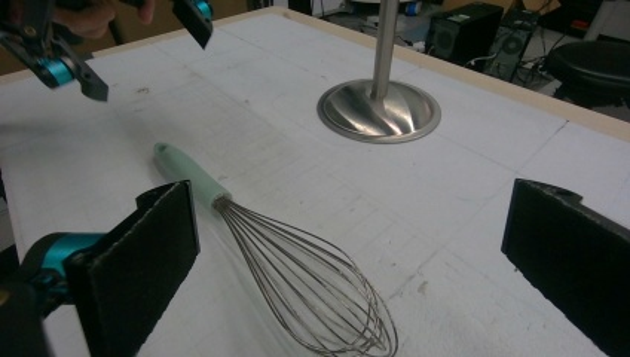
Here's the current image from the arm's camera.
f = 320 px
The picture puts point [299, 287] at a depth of 0.224 m.
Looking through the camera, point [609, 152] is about 0.318 m away.
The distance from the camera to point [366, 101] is 0.387 m.
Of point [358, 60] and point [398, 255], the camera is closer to point [398, 255].
